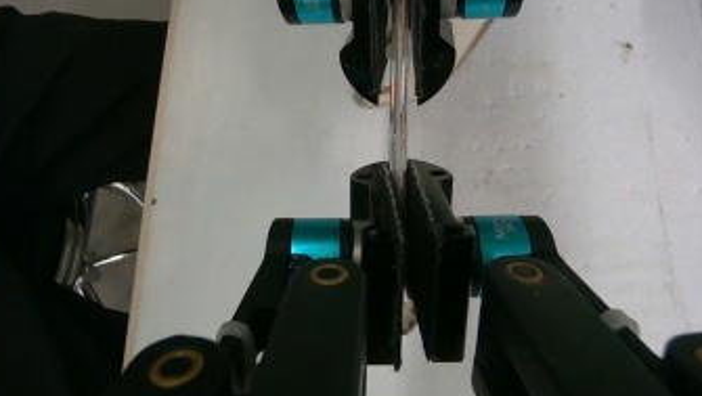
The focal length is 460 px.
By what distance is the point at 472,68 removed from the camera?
0.828 ft

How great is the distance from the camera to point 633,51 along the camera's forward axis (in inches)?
10.08

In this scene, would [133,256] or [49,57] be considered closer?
[49,57]

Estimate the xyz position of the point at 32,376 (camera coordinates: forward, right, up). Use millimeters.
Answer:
(295, -206, -115)

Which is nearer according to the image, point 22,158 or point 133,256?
point 22,158

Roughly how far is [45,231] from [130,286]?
17.13 inches

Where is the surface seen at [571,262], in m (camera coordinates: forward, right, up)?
(0.228, 0.109, -0.032)

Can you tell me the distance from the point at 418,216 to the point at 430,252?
0.036 ft

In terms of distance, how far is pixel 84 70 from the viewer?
363 millimetres

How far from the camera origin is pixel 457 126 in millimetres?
244

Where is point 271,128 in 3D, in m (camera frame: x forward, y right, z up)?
(0.243, -0.043, 0.037)

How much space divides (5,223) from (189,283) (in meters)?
0.245

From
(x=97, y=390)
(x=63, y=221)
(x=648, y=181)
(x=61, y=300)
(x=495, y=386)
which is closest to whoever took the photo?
(x=495, y=386)

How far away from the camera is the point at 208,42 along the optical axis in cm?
25.5

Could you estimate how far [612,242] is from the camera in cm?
23.0

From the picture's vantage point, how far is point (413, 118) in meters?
0.245

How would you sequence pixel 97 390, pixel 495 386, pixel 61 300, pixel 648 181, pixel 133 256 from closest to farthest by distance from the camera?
pixel 495 386, pixel 648 181, pixel 97 390, pixel 61 300, pixel 133 256

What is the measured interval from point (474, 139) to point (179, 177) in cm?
15.7

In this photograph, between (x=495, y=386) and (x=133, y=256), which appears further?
(x=133, y=256)

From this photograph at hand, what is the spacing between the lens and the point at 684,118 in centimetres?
24.6

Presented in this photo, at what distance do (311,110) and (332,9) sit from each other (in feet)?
0.450

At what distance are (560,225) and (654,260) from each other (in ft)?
0.161

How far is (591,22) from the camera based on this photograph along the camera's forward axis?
260mm
